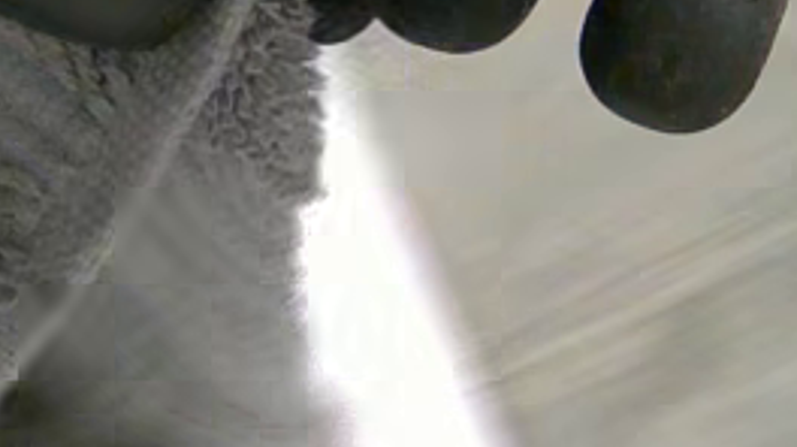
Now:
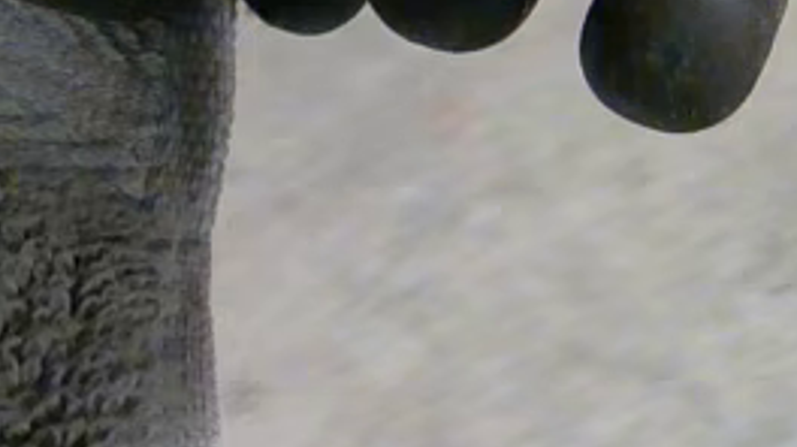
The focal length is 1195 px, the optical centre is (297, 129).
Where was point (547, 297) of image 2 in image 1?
out of view
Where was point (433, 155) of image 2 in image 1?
out of view
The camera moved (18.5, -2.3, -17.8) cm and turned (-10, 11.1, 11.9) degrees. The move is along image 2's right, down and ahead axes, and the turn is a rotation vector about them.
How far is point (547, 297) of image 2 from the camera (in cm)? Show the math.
Same point in image 1: out of view, so can't triangulate
Estimated depth ≈ 68.1 cm
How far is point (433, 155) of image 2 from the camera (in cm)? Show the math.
Same point in image 1: out of view, so can't triangulate
Estimated depth ≈ 70.5 cm
